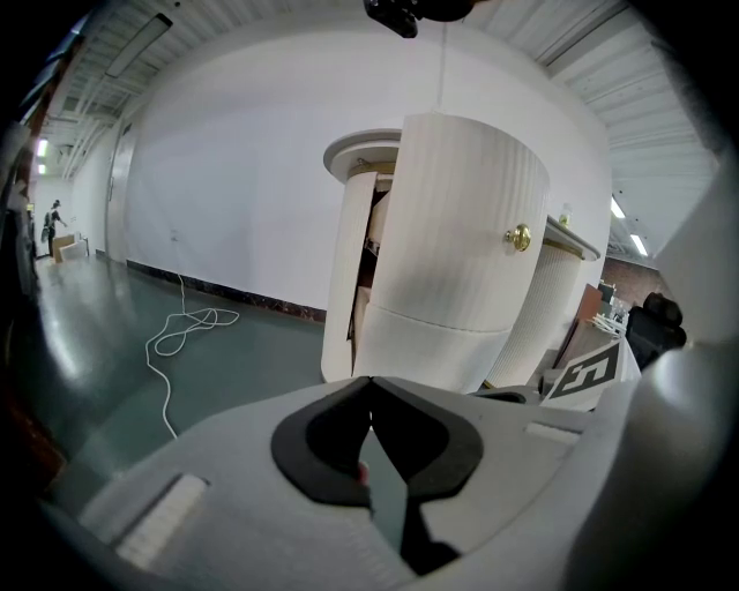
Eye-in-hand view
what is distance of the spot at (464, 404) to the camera 66 millimeters
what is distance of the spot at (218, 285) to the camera 986 millimeters
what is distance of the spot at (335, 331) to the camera 519 millimeters
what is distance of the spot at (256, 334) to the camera 779 millimeters
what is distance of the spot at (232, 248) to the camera 915 millimeters
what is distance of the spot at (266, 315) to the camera 952 millimeters
